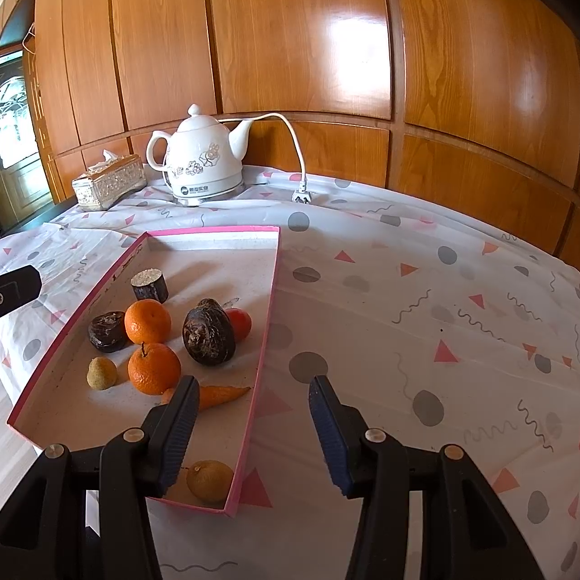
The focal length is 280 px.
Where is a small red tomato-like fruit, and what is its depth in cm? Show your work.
Pixel: (241, 323)
Edge pixels: (235, 308), (246, 337)
Size in pixels = sqrt((246 - 235)**2 + (337 - 308)**2) = 31 px
Physical size ~ 2.5 cm
Distance = focal length * physical size / size in pixels = 280 * 2.5 / 31 = 22.6 cm
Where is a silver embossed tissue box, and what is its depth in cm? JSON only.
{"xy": [109, 183], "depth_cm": 55.3}
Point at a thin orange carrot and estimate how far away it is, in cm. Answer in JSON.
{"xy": [221, 394], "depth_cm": 18.1}
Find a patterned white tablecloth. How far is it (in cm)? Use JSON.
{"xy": [418, 285], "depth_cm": 27.8}
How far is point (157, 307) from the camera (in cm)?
22.3
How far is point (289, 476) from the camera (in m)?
0.146
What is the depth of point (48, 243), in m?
0.477
